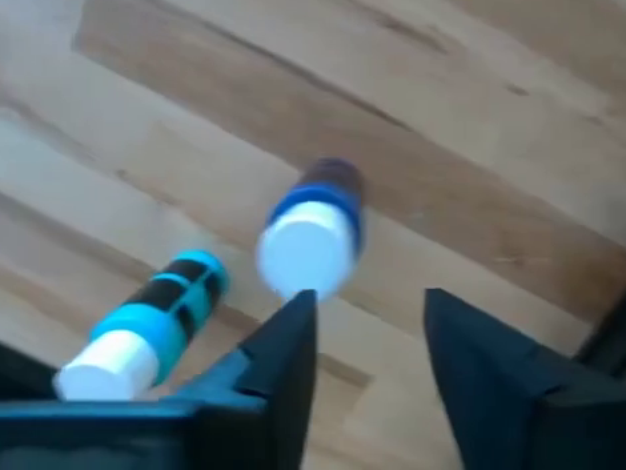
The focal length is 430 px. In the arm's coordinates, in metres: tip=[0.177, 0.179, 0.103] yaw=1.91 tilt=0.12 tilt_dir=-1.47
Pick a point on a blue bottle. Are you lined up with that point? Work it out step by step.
Blue bottle: pixel (309, 237)
Where the gripper would land: (385, 193)
Gap right in the image ≈ -0.021 m
Gap up in the image ≈ 0.012 m, ignoring height (the point only appears below the landing spot because of the viewpoint)
Image right, in the arm's axes = (cos(yaw), sin(yaw)) = (cos(1.91), sin(1.91)) = (-0.333, 0.943)
Image up, in the arm's axes = (-sin(yaw), cos(yaw)) = (-0.943, -0.333)
Move = gap right · image right + gap up · image up = -0.021 · (-0.333, 0.943) + 0.012 · (-0.943, -0.333) = (-0.004, -0.024) m
New position = tip + move = (0.177, 0.179) + (-0.004, -0.024) = (0.173, 0.155) m
Length of the move = √((-0.004)² + (-0.024)²) = 0.024 m
Lined up (within 0.02 m)? 0.024 ≥ 0.02, so no
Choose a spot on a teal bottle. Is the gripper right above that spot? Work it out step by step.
Teal bottle: pixel (144, 325)
Where the gripper would land: (385, 193)
Gap right in the image ≈ -0.089 m
Gap up in the image ≈ -0.034 m
Image right, in the arm's axes = (cos(yaw), sin(yaw)) = (cos(1.91), sin(1.91)) = (-0.333, 0.943)
Image up, in the arm's axes = (-sin(yaw), cos(yaw)) = (-0.943, -0.333)
Move = gap right · image right + gap up · image up = -0.089 · (-0.333, 0.943) + (-0.034) · (-0.943, -0.333) = (0.062, -0.073) m
New position = tip + move = (0.177, 0.179) + (0.062, -0.073) = (0.239, 0.106) m
Length of the move = √(0.062² + (-0.073)²) = 0.096 m
Lined up (within 0.02 m)? 0.096 ≥ 0.02, so no
